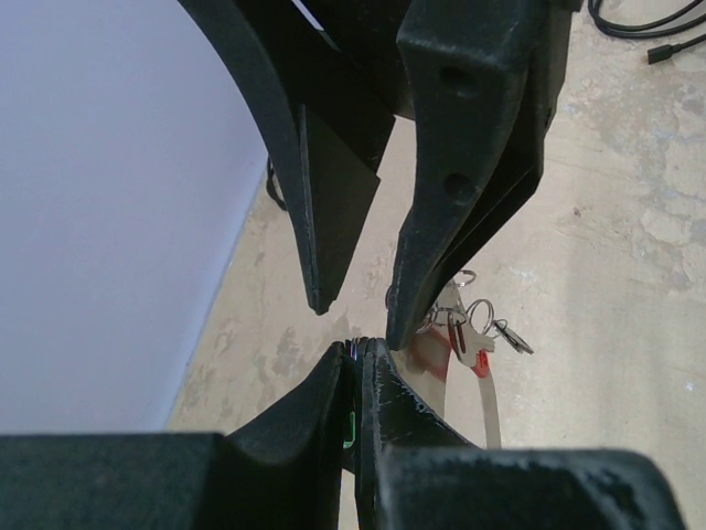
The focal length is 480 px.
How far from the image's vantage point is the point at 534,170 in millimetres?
141

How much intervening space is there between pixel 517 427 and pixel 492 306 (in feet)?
0.366

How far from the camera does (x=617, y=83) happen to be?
45.5 cm

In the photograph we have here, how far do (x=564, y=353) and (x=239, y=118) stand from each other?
0.651 meters

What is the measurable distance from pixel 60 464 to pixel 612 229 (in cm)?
43.7

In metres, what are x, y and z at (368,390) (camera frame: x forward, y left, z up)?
(0.102, -0.004, -0.027)

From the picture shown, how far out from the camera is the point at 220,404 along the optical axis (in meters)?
0.613

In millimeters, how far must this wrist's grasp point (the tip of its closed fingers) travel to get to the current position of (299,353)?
429

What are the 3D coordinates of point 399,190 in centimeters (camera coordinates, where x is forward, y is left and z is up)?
(58.1, -5.9, 9.1)

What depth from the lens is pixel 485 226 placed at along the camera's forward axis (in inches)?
6.15

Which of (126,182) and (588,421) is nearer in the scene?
(588,421)

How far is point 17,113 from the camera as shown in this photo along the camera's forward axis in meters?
0.588

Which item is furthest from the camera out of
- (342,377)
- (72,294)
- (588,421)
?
(72,294)

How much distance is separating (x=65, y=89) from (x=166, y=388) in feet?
1.380

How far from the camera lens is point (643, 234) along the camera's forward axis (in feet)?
1.230

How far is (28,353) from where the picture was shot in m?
0.589

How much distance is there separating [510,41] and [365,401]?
0.070m

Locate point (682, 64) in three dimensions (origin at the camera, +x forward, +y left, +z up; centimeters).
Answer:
(41.9, -30.7, 18.7)

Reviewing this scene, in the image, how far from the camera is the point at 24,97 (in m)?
0.593

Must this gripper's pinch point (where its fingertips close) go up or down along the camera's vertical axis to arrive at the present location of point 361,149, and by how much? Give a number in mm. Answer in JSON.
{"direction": "up", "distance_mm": 63}

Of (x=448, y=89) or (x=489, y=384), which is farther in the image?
(x=489, y=384)

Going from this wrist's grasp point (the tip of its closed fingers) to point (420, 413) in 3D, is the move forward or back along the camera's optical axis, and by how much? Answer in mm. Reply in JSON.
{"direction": "back", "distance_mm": 61}

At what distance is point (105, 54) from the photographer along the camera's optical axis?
661 millimetres

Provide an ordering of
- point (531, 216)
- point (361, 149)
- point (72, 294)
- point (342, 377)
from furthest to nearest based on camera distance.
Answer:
point (72, 294) > point (531, 216) > point (361, 149) > point (342, 377)

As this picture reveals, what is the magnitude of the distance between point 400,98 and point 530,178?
4.7cm

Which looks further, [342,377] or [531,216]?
[531,216]

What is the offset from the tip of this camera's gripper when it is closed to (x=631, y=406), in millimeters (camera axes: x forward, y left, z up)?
(179, -200, -77)
